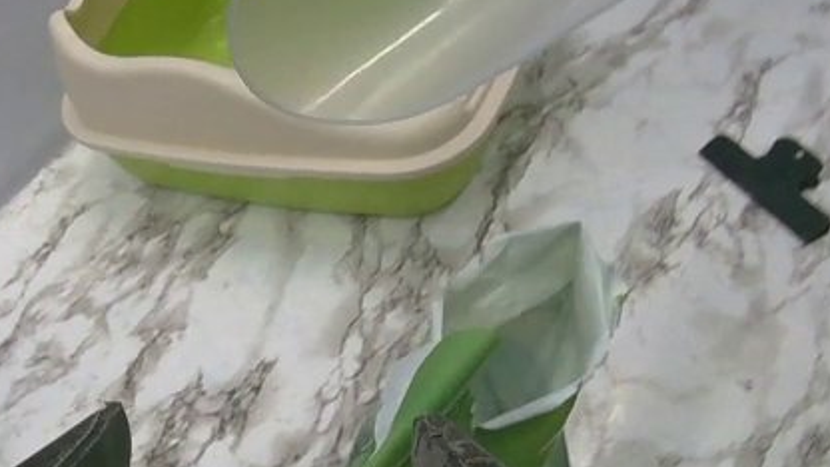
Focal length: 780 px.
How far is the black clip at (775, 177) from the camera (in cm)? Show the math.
True span ≈ 4.7 cm
Edges: (756, 200), (801, 147)
Apparent span = √((801 − 756)² + (200 − 147)²) = 70 px
Distance = focal length × true span / apparent span = 780 × 4.7 / 70 = 52.4 cm
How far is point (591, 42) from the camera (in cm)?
64.0
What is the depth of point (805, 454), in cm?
44.2
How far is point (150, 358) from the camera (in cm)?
59.1
